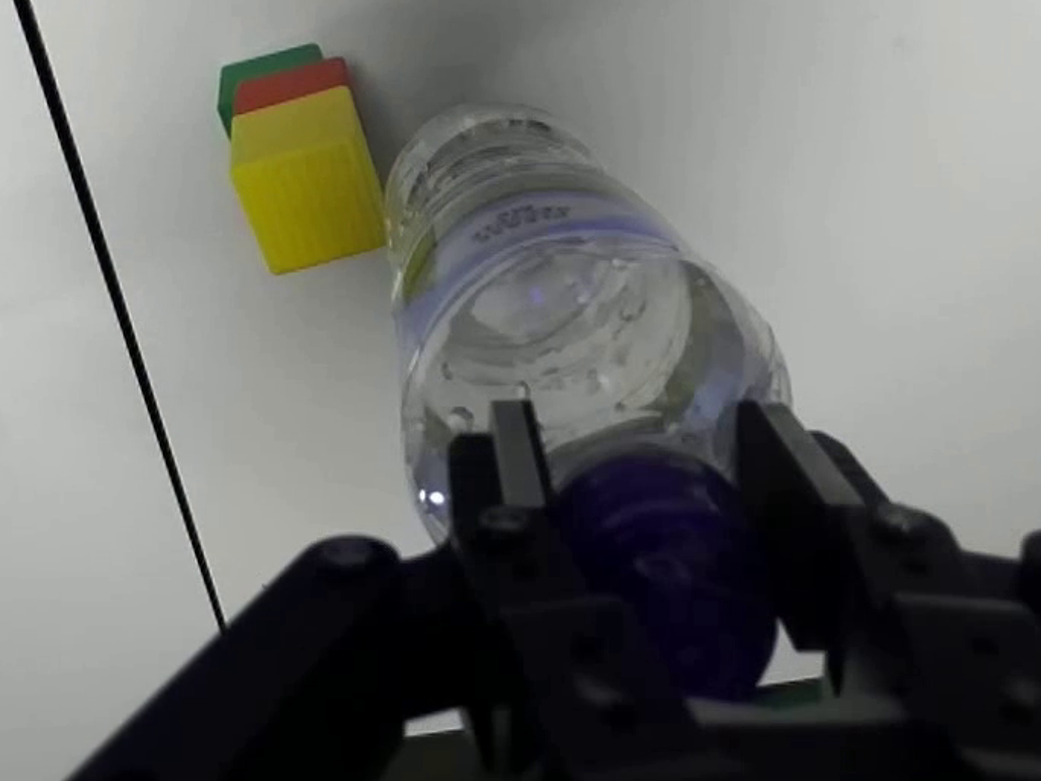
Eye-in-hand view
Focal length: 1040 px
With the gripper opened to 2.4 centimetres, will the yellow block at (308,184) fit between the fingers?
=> No
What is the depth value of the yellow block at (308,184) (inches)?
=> Approx. 15.4 inches
